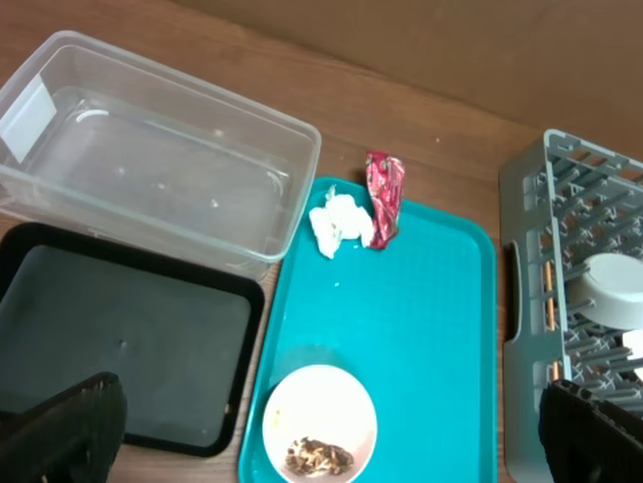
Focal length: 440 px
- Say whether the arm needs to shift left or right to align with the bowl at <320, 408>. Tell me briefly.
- Relative to the end effector, the bowl at <320, 408> falls on the left.
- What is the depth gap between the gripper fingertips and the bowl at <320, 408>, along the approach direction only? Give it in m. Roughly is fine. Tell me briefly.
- Looking down the gripper's axis, the fingertips are behind the bowl at <320, 408> by 0.28 metres.
